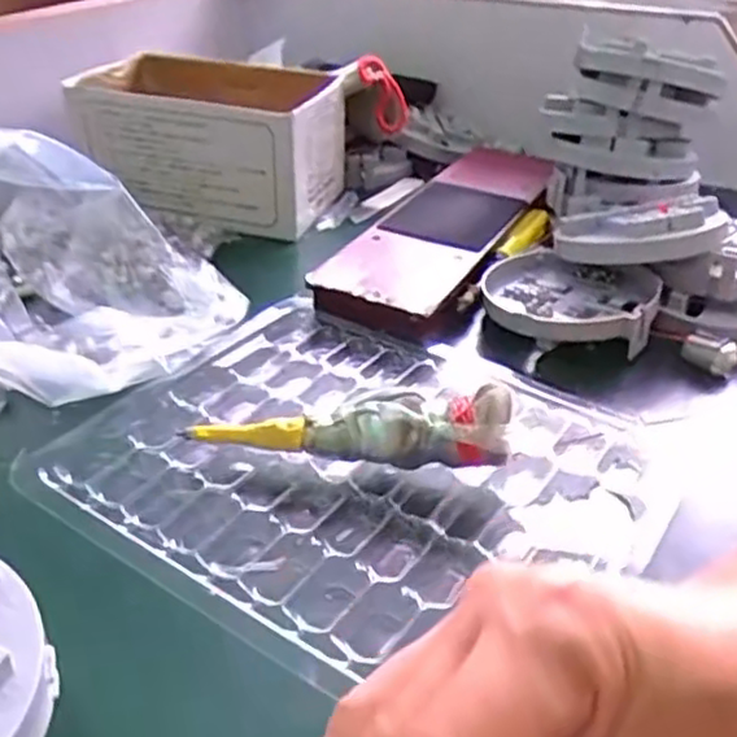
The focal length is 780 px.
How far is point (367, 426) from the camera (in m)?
0.346
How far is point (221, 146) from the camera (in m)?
0.585
